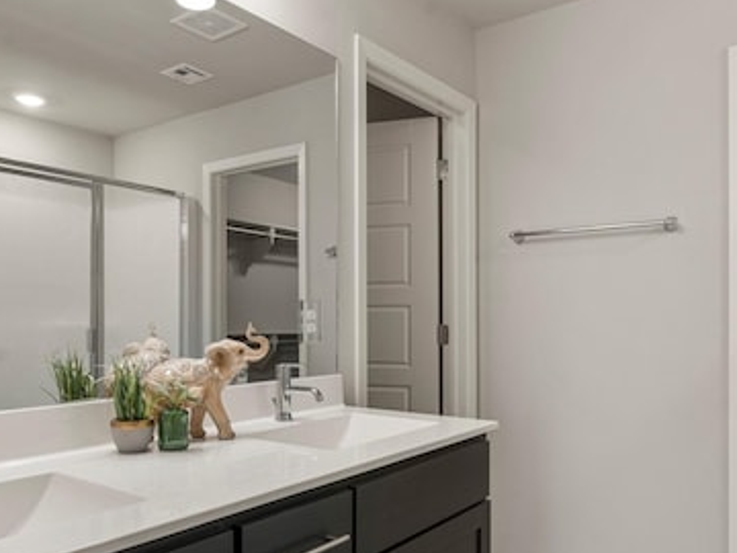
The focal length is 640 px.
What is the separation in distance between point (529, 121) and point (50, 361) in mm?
2089

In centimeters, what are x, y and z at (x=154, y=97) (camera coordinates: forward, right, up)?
(160, -53, 44)

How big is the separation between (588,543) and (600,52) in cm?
193

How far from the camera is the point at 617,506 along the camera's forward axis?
2424mm

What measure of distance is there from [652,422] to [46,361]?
6.73ft

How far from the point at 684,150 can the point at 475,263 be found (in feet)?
2.94

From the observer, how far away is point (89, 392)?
4.65 ft

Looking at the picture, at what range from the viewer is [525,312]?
105 inches

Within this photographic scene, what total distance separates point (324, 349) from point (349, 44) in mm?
1011

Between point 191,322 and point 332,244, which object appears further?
point 332,244

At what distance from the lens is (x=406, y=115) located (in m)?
2.92

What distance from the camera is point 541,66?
2.71 metres

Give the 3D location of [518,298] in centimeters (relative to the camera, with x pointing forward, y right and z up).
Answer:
(270, 63, -10)

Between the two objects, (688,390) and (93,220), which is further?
(688,390)

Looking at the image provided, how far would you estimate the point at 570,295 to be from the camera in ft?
8.42

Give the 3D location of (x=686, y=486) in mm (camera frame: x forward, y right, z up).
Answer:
(2282, 1155, -765)

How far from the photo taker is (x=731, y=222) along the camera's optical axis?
222 cm

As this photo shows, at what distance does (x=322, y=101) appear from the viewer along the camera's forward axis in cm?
207

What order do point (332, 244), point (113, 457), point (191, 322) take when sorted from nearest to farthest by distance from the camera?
point (113, 457), point (191, 322), point (332, 244)

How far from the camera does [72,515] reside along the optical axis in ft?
3.53

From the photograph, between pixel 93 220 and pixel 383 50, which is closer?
pixel 93 220

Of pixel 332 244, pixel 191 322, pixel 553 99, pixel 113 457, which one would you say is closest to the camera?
pixel 113 457

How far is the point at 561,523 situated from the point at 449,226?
51.5 inches
